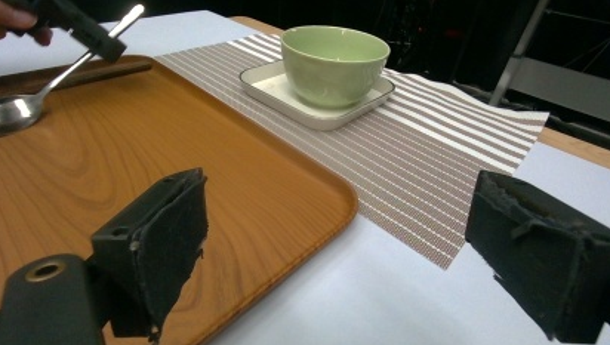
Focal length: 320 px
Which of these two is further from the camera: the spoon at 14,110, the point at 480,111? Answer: point at 480,111
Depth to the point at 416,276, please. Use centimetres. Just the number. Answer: 20.3
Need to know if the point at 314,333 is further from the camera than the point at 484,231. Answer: yes
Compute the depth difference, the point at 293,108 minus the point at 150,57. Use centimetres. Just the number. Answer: -12.0
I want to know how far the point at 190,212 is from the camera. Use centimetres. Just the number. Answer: 8.2
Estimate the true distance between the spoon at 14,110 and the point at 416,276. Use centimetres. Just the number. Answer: 36.0
